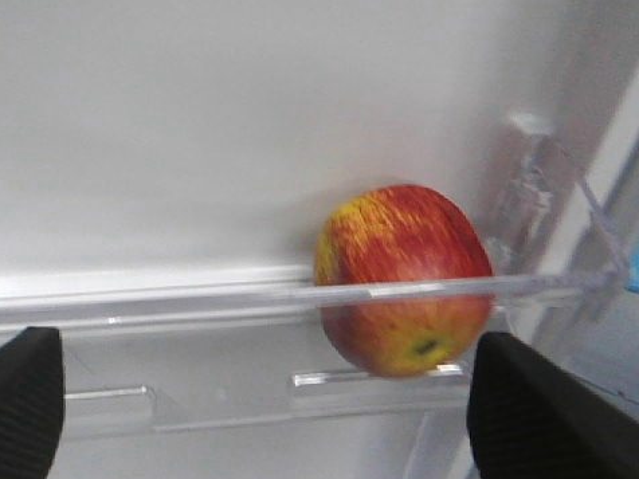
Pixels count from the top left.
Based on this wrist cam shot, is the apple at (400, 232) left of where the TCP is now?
no

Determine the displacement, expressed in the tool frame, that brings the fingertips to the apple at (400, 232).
2 inches to the right; 1 inch down; 5 inches forward

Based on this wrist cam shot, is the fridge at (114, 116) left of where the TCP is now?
yes

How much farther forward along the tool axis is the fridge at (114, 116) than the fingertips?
around 6 inches

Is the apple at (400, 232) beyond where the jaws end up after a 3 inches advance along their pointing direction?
yes

